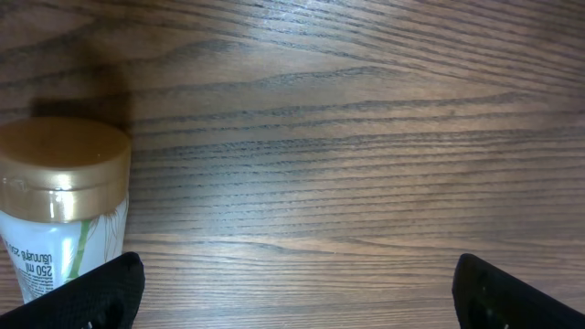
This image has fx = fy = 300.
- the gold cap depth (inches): 4.5
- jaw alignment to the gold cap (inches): left 3.5 / up 1.0
